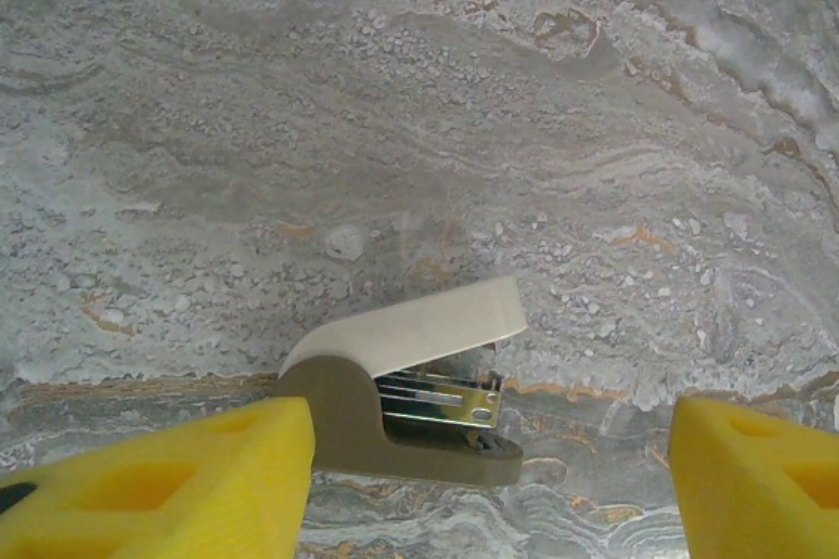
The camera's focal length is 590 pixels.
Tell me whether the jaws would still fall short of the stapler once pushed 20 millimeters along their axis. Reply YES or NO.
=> YES
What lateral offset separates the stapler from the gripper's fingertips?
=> left 24 millimeters
